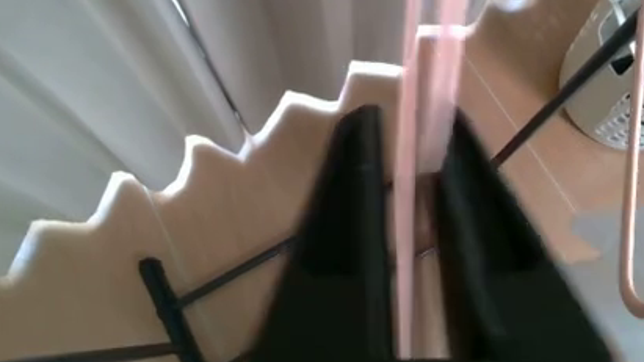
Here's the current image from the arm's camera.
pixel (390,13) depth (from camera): 105 centimeters
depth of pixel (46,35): 65 centimeters
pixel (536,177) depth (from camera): 117 centimeters
